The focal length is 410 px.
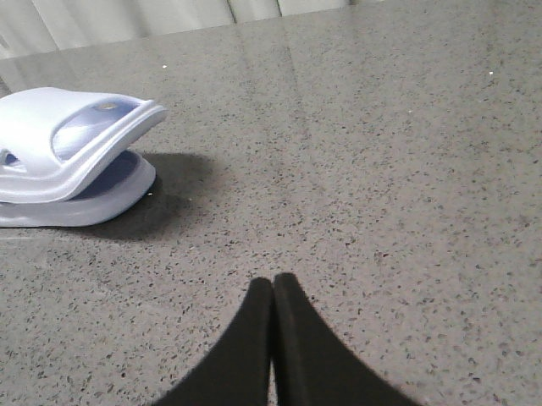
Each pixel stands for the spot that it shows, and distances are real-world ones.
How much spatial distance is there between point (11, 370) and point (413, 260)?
0.232m

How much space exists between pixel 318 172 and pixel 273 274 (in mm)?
92

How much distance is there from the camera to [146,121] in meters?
0.268

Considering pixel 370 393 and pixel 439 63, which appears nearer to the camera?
pixel 370 393

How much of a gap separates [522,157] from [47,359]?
0.994ft

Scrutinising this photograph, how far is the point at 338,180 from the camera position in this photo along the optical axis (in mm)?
285

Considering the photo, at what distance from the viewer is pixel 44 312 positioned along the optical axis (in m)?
0.265

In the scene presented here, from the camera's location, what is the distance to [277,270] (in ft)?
0.786

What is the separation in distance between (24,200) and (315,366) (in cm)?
26.5

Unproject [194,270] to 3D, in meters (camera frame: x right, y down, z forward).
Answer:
(-0.050, 0.047, 0.257)

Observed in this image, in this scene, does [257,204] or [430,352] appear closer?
[430,352]

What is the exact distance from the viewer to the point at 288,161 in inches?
12.47

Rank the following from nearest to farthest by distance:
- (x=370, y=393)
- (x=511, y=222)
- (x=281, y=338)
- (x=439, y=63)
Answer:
(x=370, y=393)
(x=281, y=338)
(x=511, y=222)
(x=439, y=63)

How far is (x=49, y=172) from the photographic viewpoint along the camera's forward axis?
0.813 feet

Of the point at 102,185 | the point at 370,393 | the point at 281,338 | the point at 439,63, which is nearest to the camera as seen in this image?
the point at 370,393

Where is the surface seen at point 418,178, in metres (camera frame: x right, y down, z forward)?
(0.092, -0.010, 0.266)

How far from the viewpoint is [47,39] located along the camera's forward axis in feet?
2.540

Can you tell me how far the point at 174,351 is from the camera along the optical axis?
217 mm

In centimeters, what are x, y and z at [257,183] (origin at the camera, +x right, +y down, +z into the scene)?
(-1.2, -0.8, 30.6)

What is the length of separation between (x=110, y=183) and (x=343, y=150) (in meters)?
0.174

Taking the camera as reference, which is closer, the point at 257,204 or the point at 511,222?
the point at 511,222

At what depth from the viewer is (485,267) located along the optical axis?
206 millimetres

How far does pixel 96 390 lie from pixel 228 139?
22.0 centimetres
